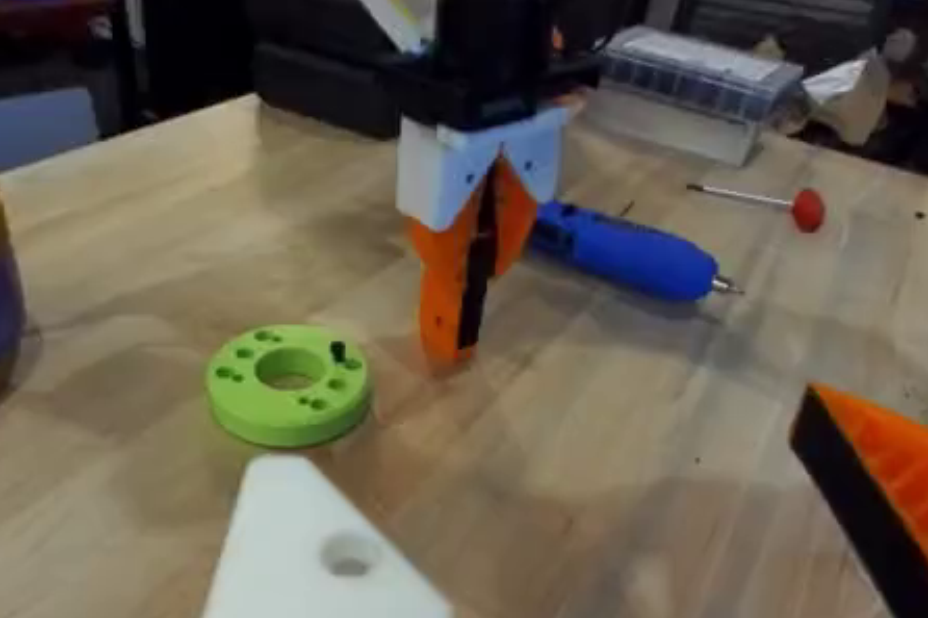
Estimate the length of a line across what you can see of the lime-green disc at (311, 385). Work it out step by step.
Physical size ≈ 8.5 cm
Edge pixels: (207, 385), (369, 385)
Size in pixels = 369 - 207 = 162 px
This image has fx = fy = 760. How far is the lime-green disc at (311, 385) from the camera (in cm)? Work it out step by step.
Distance = focal length × physical size / size in pixels = 760 × 8.5 / 162 = 39.9 cm
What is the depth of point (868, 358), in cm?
52.9
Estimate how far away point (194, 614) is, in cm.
31.6
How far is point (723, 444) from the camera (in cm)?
43.9
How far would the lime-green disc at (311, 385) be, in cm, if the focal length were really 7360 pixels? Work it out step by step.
Distance = focal length × physical size / size in pixels = 7360 × 8.5 / 162 = 386.2 cm
